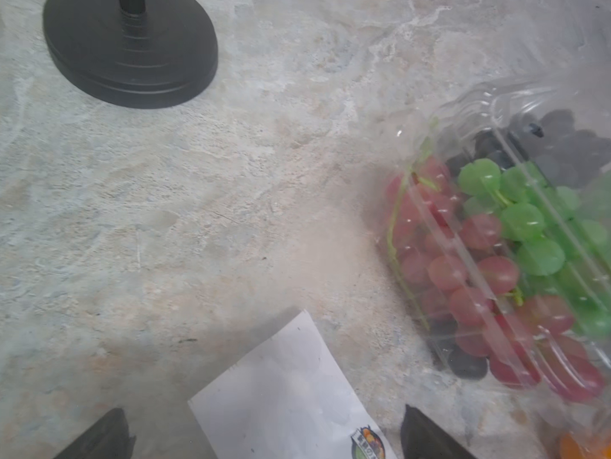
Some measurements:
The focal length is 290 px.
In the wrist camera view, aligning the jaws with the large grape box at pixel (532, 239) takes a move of 5.2 in right and 1.2 in up.
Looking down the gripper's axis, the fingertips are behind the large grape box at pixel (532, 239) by 2.7 in.
